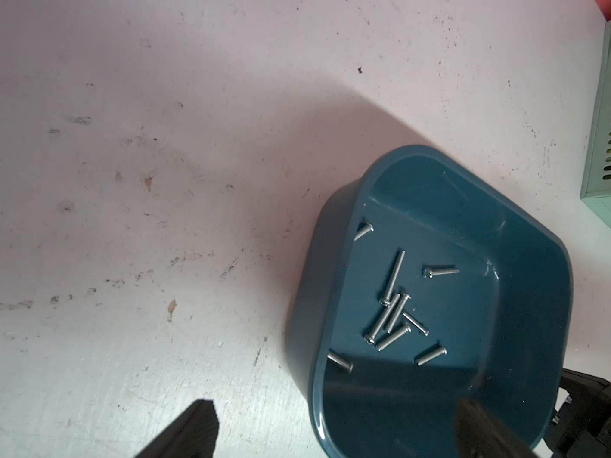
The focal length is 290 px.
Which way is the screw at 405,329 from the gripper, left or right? right
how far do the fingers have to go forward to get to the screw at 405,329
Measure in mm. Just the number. 120
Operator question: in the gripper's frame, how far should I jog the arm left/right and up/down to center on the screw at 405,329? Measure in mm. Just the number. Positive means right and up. (59, -68)
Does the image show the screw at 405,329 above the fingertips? yes
